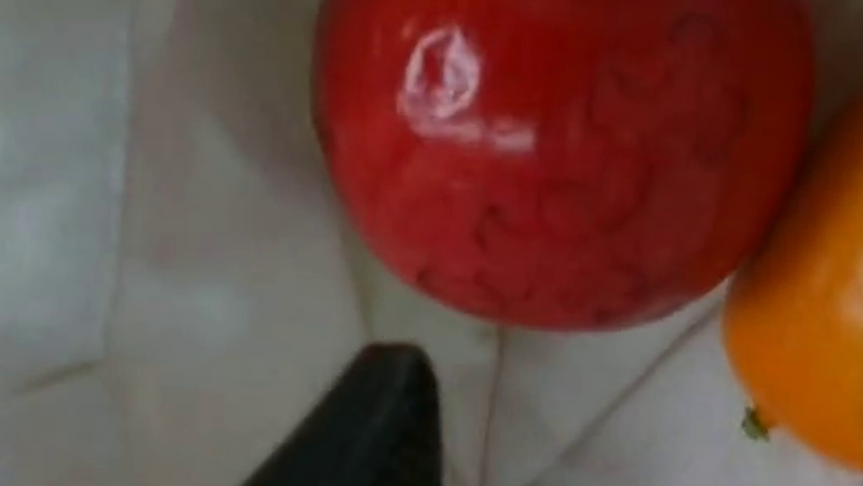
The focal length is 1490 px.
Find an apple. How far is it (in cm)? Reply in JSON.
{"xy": [560, 93], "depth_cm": 19.5}
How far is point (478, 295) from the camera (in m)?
0.212
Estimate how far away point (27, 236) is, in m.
0.183
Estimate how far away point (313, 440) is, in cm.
9.8
